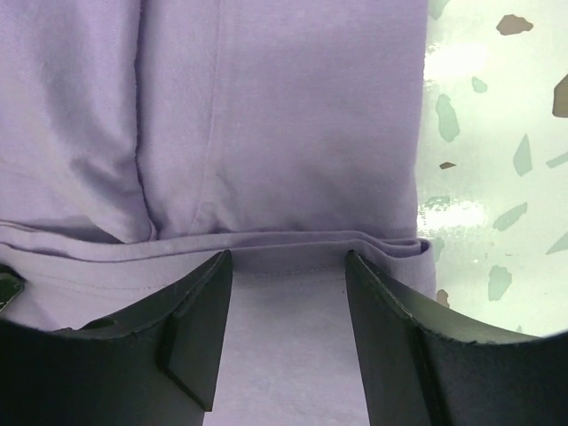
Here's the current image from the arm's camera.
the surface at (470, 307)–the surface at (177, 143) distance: 147 millimeters.
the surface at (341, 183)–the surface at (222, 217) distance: 52 millimeters.
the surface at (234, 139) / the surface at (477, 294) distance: 125 millimeters.
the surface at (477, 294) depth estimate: 154 millimeters.
